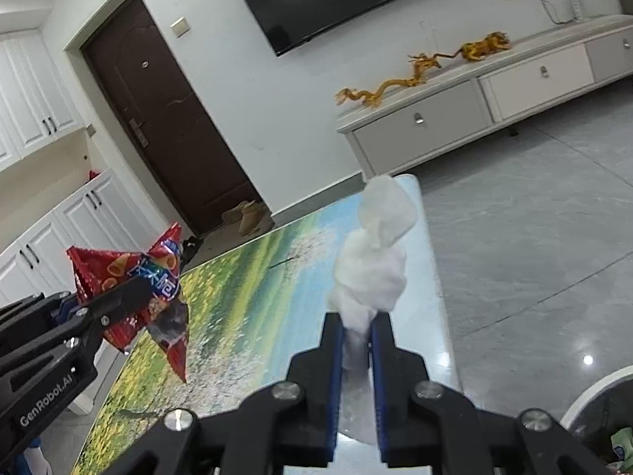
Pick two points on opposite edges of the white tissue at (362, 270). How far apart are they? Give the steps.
Real size ≈ 2.6 cm
Edge pixels: (336, 260), (404, 287)
Size in the image = √((404 - 336)² + (287 - 260)²) = 73 px
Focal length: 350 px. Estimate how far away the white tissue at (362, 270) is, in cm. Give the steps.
Depth = focal length · real size / size in the image = 350 · 2.6 / 73 = 12.5 cm
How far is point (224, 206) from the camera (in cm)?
255.7
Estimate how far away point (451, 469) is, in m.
0.05
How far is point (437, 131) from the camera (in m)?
1.42
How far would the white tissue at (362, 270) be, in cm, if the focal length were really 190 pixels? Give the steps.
Depth = focal length · real size / size in the image = 190 · 2.6 / 73 = 6.8 cm
